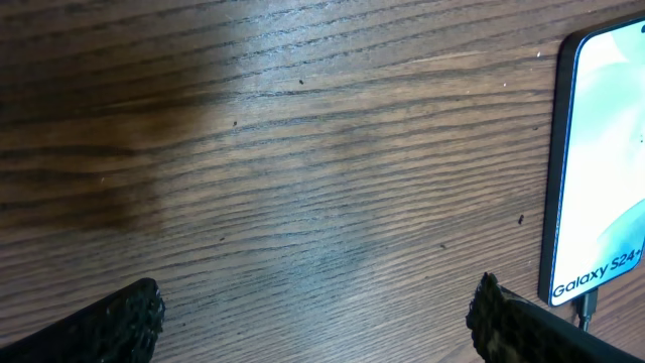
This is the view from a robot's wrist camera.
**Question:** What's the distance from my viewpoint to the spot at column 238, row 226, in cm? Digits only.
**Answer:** 12.0

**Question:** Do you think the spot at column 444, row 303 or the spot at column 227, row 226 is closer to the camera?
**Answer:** spot at column 227, row 226

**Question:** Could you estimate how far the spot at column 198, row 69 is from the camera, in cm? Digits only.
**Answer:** 9.8

